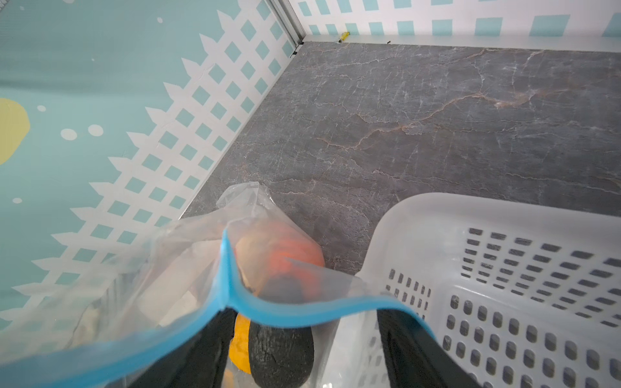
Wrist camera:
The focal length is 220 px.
- From the tips of the fingers, how far forward along the approach axis is the matt white perforated plastic basket located at (504, 228)?
- The forward offset of the matt white perforated plastic basket located at (504, 228) from the gripper's fingertips along the gripper's axis is 3.4 cm.
- do i go right to grab the matt white perforated plastic basket located at (504, 228)? Yes or no?
- Yes.
- From the hand camera, give the matt white perforated plastic basket located at (504, 228)'s vertical offset from the gripper centerline.
- The vertical component of the matt white perforated plastic basket located at (504, 228)'s offset from the gripper axis, in the wrist image, is 1.4 cm up.
